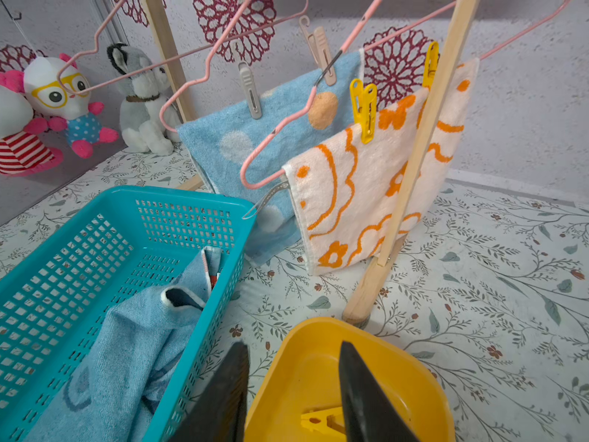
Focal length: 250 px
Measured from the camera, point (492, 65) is 16.9in away.
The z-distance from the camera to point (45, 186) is 24.2in.
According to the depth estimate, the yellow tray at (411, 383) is 10.1in from the camera.
